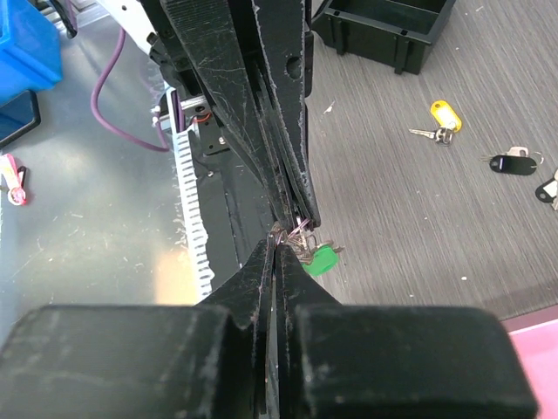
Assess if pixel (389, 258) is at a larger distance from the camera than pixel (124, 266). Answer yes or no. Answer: No.
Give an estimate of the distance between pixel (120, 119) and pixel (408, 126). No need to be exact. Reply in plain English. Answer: The Euclidean distance from pixel (120, 119) to pixel (408, 126) measures 45 centimetres.
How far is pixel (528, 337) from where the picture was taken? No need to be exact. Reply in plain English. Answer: The camera's distance to pixel (528, 337) comes out to 36 centimetres.
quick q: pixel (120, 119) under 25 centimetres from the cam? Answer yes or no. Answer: No.
